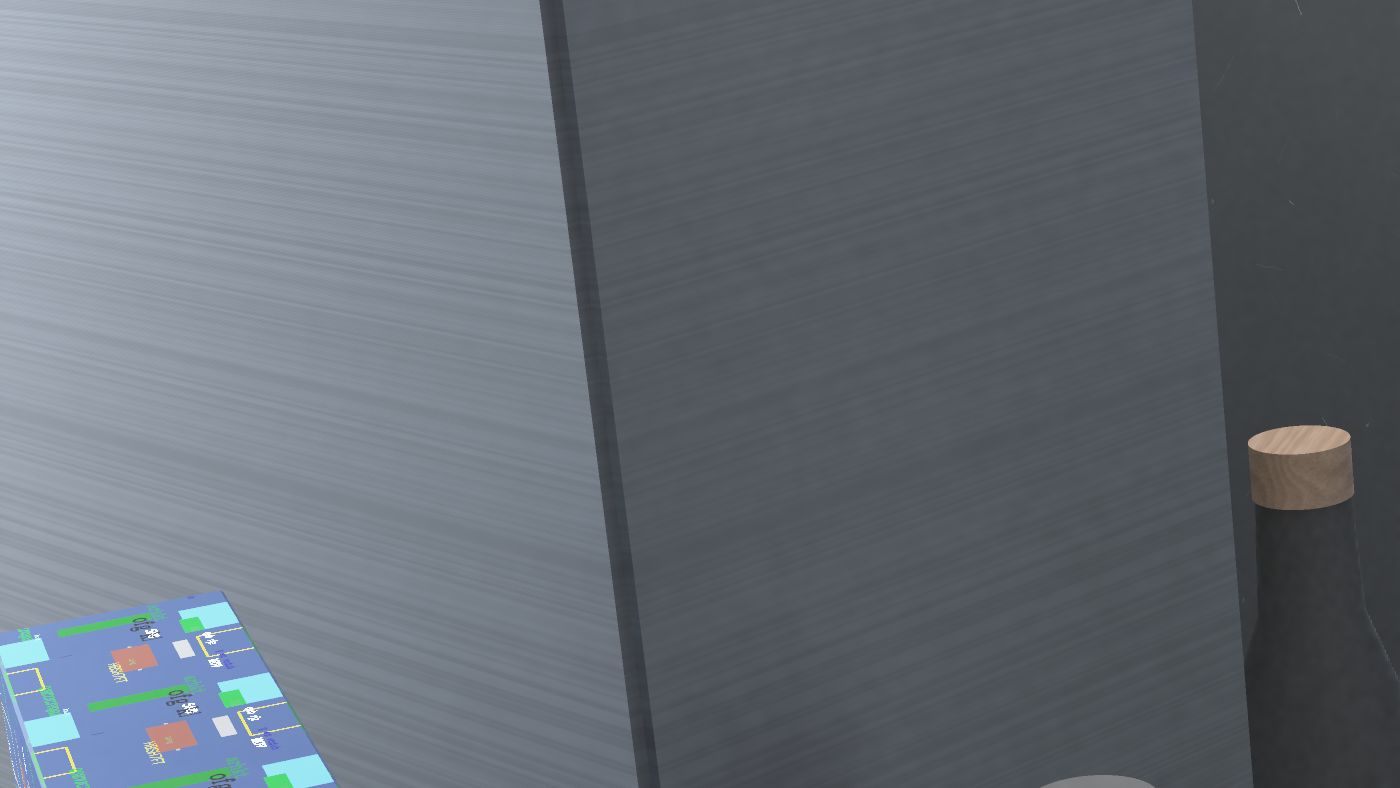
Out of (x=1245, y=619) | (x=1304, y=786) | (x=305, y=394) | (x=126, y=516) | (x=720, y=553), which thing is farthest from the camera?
(x=1245, y=619)

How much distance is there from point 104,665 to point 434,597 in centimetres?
9.9

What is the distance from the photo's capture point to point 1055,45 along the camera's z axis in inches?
31.94

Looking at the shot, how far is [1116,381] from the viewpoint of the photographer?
83.9 cm

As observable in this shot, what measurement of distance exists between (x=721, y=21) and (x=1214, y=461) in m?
0.197

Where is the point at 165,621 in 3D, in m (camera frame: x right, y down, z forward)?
(-0.117, 0.050, 0.760)

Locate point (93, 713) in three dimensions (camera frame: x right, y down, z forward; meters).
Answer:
(-0.123, 0.065, 0.705)

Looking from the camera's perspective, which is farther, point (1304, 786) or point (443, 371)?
point (1304, 786)

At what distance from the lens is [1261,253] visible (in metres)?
1.442

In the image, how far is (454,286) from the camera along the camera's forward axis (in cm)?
77.0

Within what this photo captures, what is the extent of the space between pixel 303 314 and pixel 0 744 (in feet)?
0.830

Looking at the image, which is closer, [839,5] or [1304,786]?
[839,5]

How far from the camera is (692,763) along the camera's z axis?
76.8cm

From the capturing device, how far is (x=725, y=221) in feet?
2.474

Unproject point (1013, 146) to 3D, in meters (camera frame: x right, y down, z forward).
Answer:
(0.073, -0.058, 0.807)

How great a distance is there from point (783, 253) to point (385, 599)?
137 mm

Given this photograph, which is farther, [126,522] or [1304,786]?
[1304,786]

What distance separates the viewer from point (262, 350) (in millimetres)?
842

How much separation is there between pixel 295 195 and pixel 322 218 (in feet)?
0.037

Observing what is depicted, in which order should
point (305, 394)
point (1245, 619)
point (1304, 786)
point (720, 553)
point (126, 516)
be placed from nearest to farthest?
point (720, 553), point (305, 394), point (126, 516), point (1304, 786), point (1245, 619)

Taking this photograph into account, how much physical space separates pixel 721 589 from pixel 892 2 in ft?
0.449

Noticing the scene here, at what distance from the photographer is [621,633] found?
75.4 cm

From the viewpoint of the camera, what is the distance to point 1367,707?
1.023m
